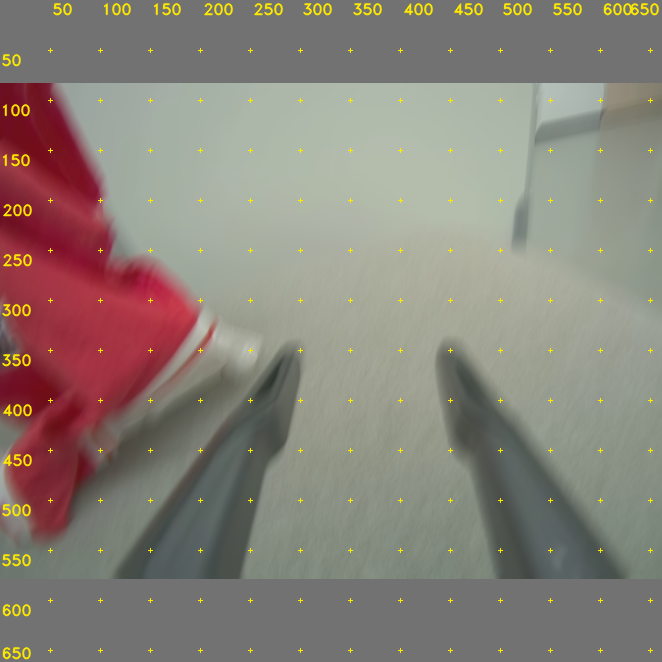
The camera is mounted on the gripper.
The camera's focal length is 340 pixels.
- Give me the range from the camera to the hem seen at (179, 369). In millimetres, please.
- 217 mm.
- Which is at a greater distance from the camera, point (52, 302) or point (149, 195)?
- Point (149, 195).
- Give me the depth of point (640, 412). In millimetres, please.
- 182 mm.
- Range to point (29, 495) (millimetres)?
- 198 mm.
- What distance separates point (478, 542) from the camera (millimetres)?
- 154 mm.
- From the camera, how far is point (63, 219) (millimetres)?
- 191 mm.
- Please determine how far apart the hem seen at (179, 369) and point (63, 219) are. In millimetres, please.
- 103 mm.
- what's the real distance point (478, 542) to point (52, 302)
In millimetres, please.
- 252 mm.
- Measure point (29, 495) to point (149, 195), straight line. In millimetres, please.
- 612 mm.
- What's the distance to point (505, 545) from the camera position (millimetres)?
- 58 mm.
